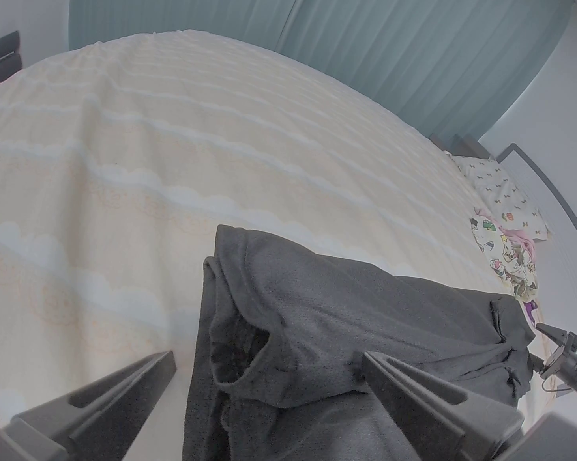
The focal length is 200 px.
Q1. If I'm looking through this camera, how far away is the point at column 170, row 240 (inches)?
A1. 3.9 inches

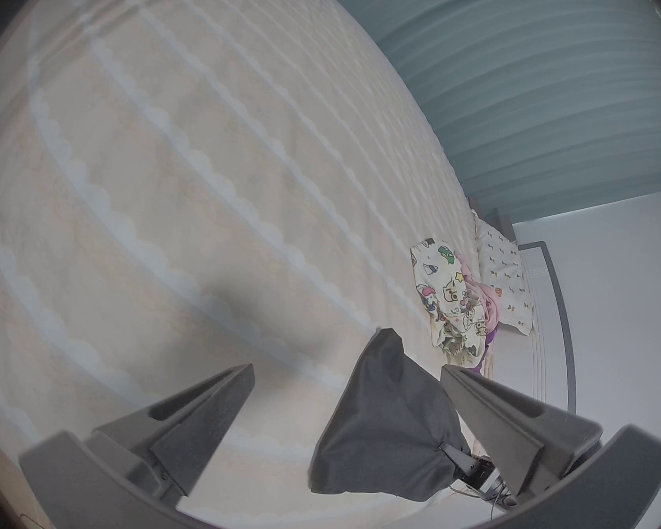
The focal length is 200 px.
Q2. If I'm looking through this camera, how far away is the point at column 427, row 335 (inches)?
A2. 13.7 inches

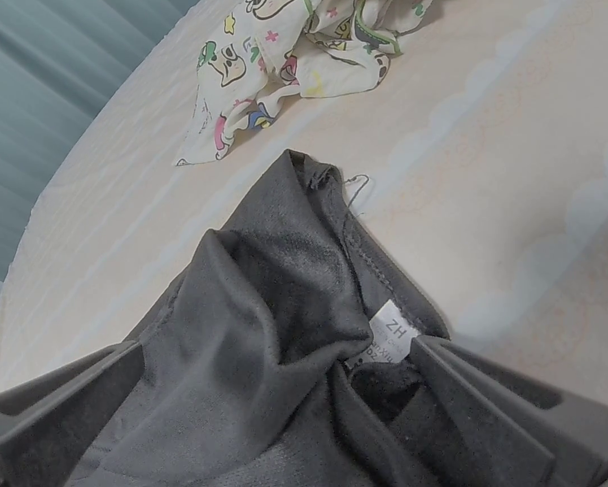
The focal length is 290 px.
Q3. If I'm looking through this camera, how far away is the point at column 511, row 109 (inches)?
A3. 4.4 inches

